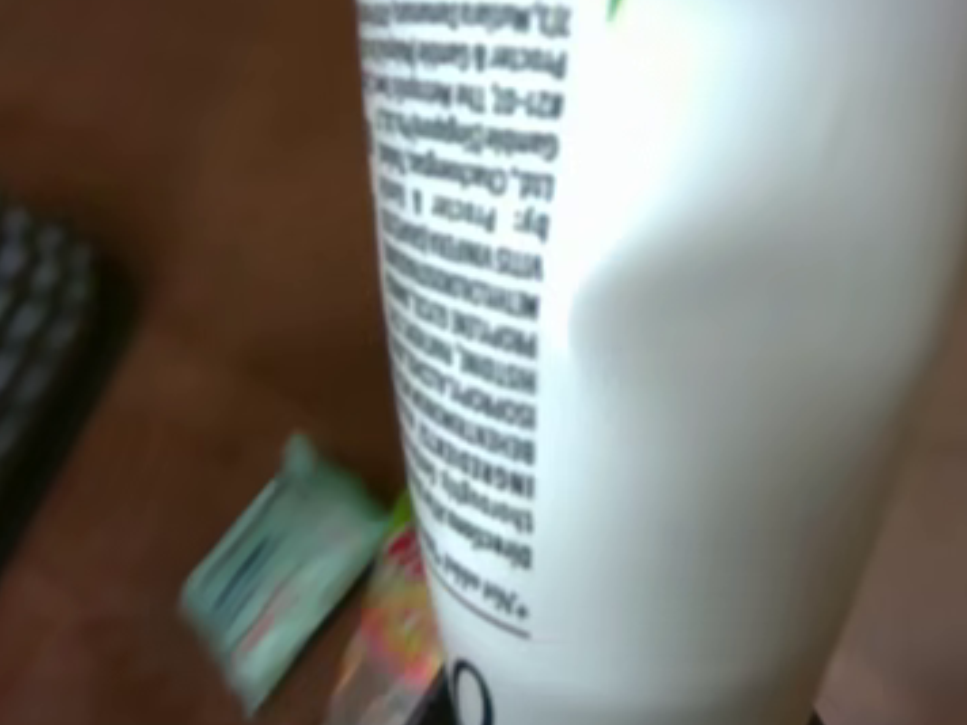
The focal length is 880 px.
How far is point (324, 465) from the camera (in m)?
0.458
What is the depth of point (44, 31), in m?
0.787
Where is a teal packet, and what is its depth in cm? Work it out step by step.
Position in the image: (281, 571)
Edges: (214, 654), (350, 474)
Size in the image = sqrt((350 - 214)^2 + (654 - 474)^2) = 226 px
Physical size: about 11.0 cm
Depth = focal length * physical size / size in the image = 880 * 11.0 / 226 = 42.8 cm
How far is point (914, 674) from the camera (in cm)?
8.8
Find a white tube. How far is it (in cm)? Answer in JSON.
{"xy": [696, 17], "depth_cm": 5.4}
